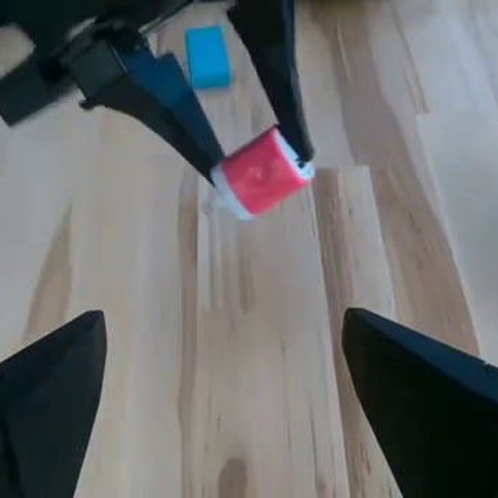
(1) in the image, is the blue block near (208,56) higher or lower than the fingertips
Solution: higher
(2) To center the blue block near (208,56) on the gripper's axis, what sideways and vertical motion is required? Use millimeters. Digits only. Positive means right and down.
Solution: (3, -80)
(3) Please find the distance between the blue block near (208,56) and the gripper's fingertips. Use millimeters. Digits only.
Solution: 357
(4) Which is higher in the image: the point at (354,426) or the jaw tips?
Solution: the jaw tips
